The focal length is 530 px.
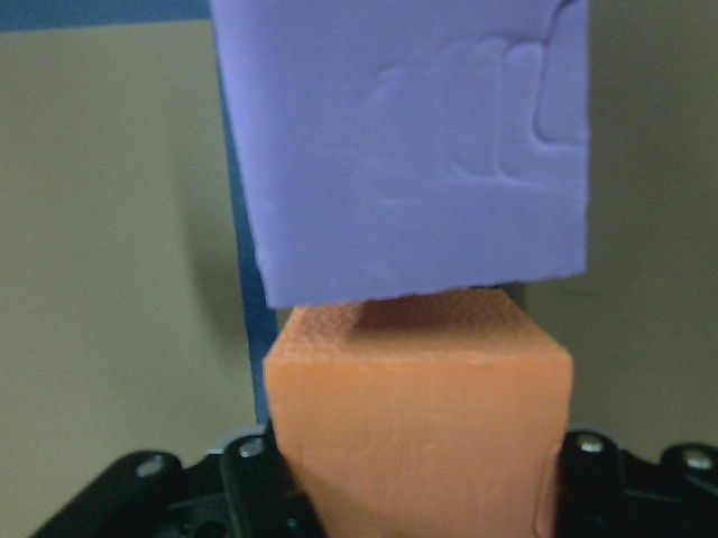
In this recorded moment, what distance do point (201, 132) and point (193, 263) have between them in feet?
0.127

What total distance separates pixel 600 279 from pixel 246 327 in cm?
10.8

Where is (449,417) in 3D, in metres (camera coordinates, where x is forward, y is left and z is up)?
(0.098, -0.015, -0.028)

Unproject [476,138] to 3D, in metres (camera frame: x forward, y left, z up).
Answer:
(0.085, -0.017, 0.021)

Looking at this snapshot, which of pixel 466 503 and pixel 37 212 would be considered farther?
pixel 37 212

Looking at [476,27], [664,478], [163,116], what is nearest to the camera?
[476,27]

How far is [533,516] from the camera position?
10.5 centimetres

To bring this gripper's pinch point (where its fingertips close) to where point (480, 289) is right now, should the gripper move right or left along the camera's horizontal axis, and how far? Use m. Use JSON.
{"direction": "right", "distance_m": 0.019}

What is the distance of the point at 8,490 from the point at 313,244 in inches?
6.59

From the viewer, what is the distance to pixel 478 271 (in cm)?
9.1

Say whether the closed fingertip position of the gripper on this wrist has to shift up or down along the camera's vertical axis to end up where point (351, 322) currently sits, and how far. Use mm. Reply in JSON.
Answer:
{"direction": "up", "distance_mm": 27}

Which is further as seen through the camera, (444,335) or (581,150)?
(444,335)

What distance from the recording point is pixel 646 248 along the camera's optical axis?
153 millimetres

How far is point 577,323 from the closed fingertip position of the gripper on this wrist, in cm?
5.6

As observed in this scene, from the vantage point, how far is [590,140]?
0.478 ft

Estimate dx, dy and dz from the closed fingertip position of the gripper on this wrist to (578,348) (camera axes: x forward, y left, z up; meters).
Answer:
(0.003, -0.053, 0.014)

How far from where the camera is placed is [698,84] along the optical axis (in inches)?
5.56

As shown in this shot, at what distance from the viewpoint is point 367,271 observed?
3.58 inches

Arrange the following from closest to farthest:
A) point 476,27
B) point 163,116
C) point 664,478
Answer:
point 476,27 < point 664,478 < point 163,116

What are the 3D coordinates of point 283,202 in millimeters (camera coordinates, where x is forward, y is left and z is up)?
(88, 14, 11)

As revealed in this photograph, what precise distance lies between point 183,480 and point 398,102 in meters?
0.084

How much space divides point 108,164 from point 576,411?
16.1 cm

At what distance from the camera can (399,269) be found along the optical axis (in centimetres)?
9.1

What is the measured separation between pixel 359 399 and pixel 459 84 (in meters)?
0.058

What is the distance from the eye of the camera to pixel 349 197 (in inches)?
3.45

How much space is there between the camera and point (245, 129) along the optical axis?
0.284ft

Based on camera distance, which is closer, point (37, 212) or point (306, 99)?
point (306, 99)
